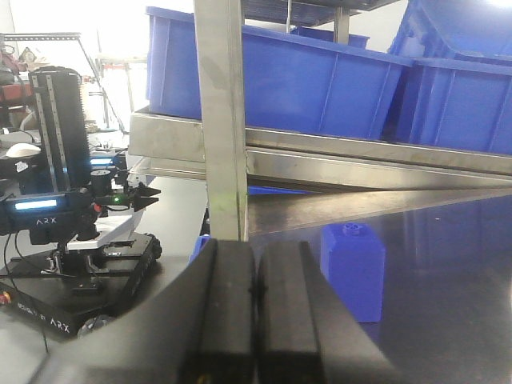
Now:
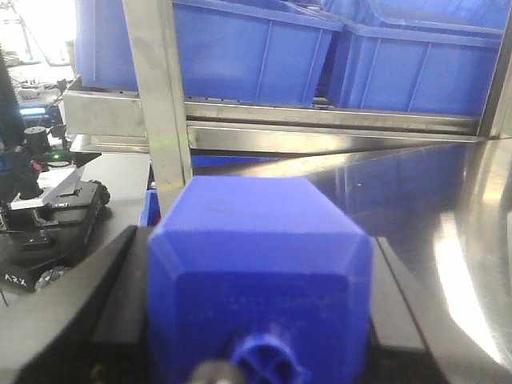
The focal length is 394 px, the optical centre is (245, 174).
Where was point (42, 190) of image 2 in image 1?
[98, 233]
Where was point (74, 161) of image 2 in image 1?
[132, 204]
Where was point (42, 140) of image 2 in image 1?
[105, 182]
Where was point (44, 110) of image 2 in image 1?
[111, 160]
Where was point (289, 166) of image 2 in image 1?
[353, 198]
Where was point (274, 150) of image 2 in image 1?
[336, 181]
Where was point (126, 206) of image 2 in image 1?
[175, 262]
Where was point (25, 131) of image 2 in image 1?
[91, 173]
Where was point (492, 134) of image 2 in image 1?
out of view
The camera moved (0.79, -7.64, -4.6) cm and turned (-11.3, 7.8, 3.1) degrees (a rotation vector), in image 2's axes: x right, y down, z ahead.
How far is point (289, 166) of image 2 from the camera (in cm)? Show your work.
Match in image 1: (353, 198)
Lens distortion: small
With the camera's turn undone = (353, 198) rotated by (11.3, -7.8, -3.1) degrees = (297, 116)
Shift in y = 116 − 166 = -50 px
Pixels from centre = 116 − 174 = -58 px
Depth = (focal length × move down − pixels from centre × move ahead) ÷ shift = (394 × (-7.64) − (-58) × (-4.6)) ÷ (-50) = (-3010.16 − 266.8) ÷ (-50) = -3276.96 ÷ (-50) = 65.5 cm
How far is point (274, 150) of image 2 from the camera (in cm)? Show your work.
Match in image 1: (336, 181)
Lens distortion: small
With the camera's turn undone = (336, 181) rotated by (11.3, -7.8, -3.1) degrees = (280, 100)
Shift in y = 100 − 150 = -50 px
Pixels from centre = 100 − 174 = -74 px
Depth = (focal length × move down − pixels from centre × move ahead) ÷ shift = (394 × (-7.64) − (-74) × (-4.6)) ÷ (-50) = (-3010.16 − 340.4) ÷ (-50) = -3350.56 ÷ (-50) = 67.0 cm
